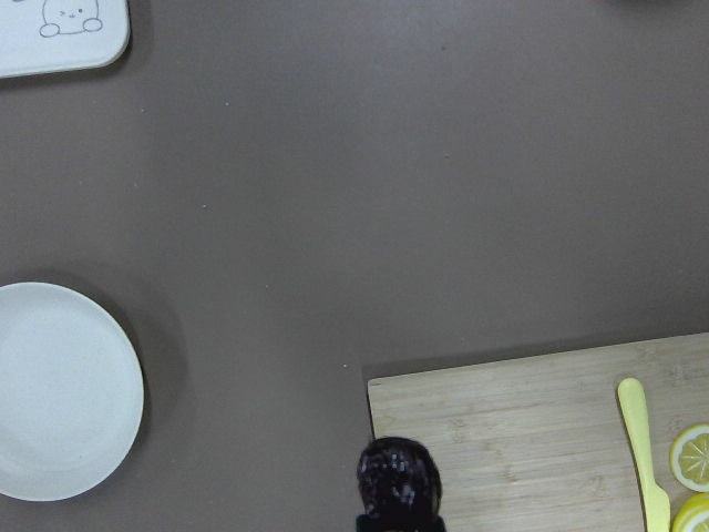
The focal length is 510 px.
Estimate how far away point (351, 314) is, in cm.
46.7
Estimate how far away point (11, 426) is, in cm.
47.7
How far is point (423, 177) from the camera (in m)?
0.459
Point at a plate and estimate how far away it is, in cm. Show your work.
Pixel: (70, 368)
Opposite edges: (72, 290), (72, 495)
Size in the image = 495 − 290 = 205 px
Real size ≈ 18.5 cm
Depth = focal length × real size ÷ size in the image = 510 × 18.5 ÷ 205 = 46.0 cm
